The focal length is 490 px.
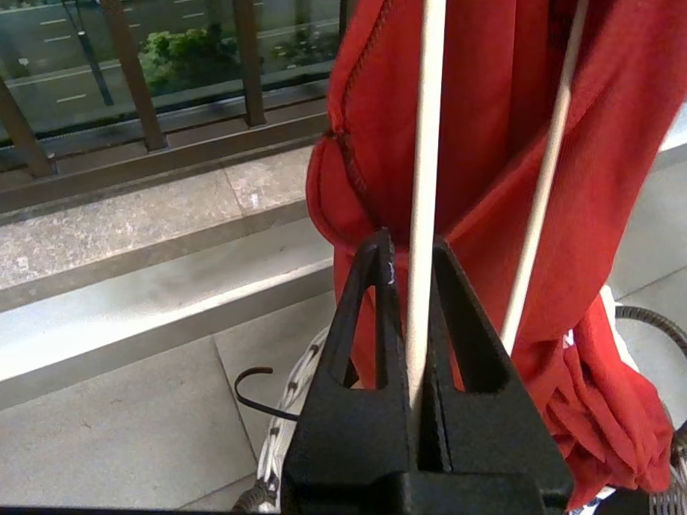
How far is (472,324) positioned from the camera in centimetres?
10.1

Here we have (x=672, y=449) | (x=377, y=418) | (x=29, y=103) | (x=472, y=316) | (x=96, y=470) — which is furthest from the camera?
(x=96, y=470)

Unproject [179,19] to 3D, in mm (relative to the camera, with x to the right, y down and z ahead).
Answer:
(-191, -276, 568)

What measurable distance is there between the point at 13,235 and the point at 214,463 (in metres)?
0.412

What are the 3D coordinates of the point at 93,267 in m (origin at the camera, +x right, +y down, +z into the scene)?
(-0.297, 0.013, 0.579)

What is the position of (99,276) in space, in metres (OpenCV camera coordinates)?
(-0.297, 0.024, 0.593)

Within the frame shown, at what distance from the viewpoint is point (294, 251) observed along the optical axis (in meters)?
0.784

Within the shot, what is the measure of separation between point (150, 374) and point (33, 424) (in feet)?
0.582

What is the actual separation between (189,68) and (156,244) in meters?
0.224

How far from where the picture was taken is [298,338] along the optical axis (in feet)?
2.760

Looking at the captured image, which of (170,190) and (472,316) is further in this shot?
(170,190)

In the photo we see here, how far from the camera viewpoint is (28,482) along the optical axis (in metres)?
0.686

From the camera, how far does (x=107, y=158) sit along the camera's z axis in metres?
0.600

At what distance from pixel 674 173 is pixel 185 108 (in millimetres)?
1135

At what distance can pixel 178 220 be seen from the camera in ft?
2.023

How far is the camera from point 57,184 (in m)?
0.579

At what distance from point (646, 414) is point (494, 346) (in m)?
0.347

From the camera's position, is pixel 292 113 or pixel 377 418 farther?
pixel 292 113

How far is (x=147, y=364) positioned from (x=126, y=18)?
1.743 ft

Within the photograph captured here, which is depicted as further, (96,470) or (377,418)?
(96,470)

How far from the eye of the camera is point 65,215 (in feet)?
1.992

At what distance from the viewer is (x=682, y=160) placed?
3.784 ft

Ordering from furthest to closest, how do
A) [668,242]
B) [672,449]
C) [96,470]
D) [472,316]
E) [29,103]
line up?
1. [668,242]
2. [96,470]
3. [29,103]
4. [672,449]
5. [472,316]
